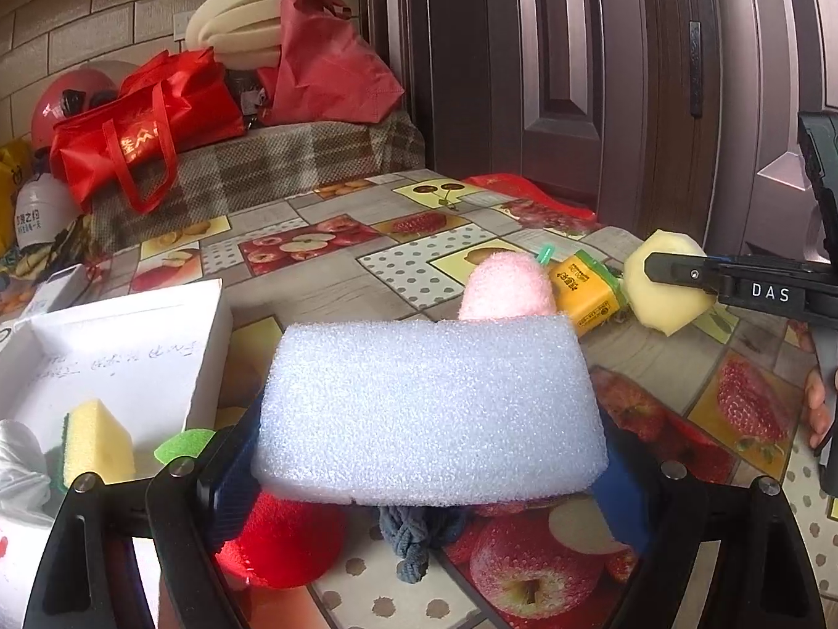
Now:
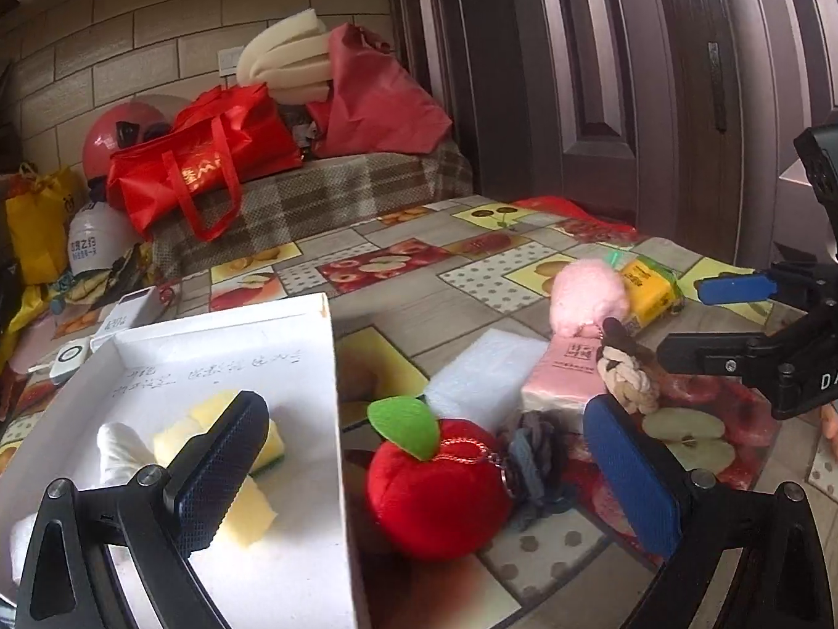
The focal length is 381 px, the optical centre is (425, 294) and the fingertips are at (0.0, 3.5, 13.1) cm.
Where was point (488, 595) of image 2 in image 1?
out of view
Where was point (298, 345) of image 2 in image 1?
[194, 336]
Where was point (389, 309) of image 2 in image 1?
[293, 297]
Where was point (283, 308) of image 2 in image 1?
[178, 296]
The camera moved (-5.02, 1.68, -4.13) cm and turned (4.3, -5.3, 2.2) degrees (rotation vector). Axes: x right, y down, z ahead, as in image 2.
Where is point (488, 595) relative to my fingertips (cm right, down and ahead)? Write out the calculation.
In image 1: out of view, so can't triangulate
Depth ≈ 12.4 cm
Right of the camera ≈ 2.7 cm
Down from the camera ≈ 12.9 cm
Offset = (right, down, depth) - fingertips = (2.7, 12.9, 12.4) - (0.0, 3.5, 13.1) = (2.7, 9.4, -0.7) cm
Would closing now pinch that exact spot? no
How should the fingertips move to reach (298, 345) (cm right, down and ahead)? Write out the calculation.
In image 1: (194, 336)
Lens distortion: too large to triangulate
Depth ≈ 33.4 cm
Right of the camera ≈ -11.7 cm
Down from the camera ≈ 4.7 cm
Offset = (right, down, depth) - fingertips = (-11.7, 4.7, 33.4) - (0.0, 3.5, 13.1) = (-11.7, 1.2, 20.3) cm
Would closing now pinch that exact spot? no
